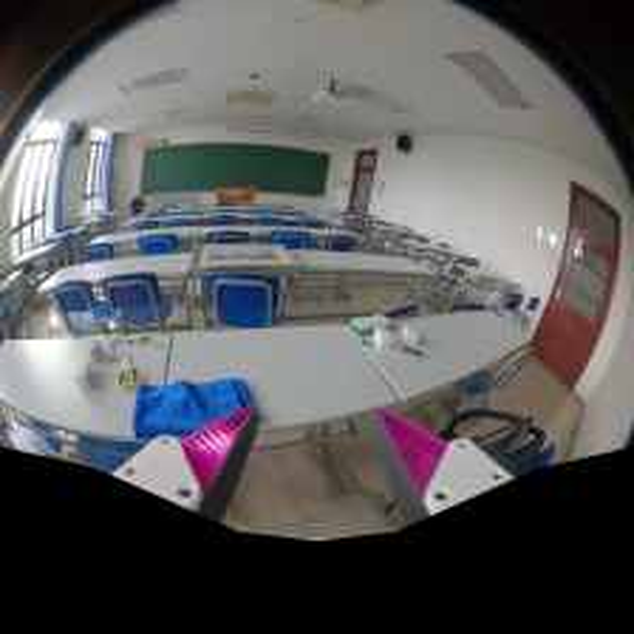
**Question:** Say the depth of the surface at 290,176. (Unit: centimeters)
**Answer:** 648.6

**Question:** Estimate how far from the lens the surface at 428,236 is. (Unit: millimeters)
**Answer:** 4506

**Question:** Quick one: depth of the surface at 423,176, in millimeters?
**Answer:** 4296

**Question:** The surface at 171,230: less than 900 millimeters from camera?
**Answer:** No

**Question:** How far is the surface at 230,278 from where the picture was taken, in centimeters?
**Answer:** 113.9

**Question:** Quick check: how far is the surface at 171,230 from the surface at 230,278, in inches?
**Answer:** 54.9

